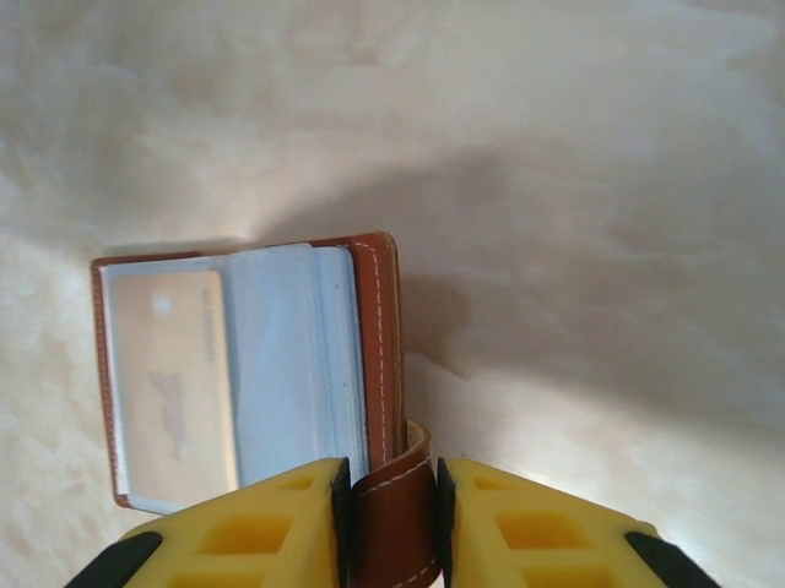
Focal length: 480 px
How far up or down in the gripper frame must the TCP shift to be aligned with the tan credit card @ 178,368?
Down: 0.9 in.
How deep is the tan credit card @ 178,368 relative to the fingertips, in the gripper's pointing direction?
2.9 in.
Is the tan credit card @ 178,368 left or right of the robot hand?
Left.
